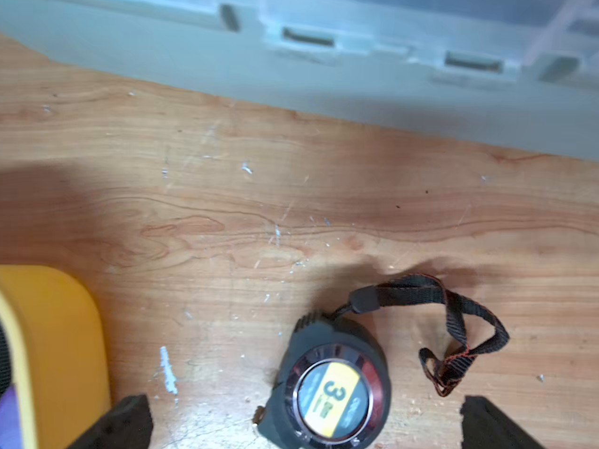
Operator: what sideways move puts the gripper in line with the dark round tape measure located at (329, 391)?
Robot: right 0.8 centimetres
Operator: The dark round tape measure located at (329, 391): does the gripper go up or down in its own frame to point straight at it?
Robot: down
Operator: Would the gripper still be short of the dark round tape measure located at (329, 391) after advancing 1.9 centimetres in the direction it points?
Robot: yep
